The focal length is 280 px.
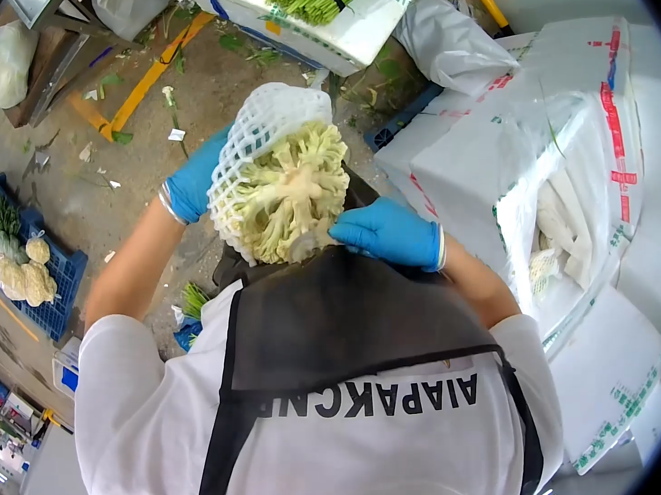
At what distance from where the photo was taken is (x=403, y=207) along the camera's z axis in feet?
1.003

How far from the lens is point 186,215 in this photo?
0.278m

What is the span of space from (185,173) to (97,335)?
7.86 inches

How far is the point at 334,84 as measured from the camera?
1188mm

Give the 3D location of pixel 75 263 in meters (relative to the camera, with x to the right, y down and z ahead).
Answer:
(-1.546, 0.121, 1.185)

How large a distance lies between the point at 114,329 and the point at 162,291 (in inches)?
61.43

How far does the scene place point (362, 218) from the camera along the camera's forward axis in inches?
11.98

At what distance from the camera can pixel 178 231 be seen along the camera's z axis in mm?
285

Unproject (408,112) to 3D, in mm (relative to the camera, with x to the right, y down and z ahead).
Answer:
(391, -624, 1177)

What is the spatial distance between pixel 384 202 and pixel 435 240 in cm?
7.1

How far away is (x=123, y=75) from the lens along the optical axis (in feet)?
3.041

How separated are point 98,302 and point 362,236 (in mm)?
328

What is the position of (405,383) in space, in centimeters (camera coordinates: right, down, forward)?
(5.7, 9.7, 18.0)

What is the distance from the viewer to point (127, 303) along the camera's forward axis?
0.859 feet

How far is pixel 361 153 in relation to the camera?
1.350 m

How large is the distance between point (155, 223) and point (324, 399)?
245mm

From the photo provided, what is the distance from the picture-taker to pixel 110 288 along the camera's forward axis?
24.9cm
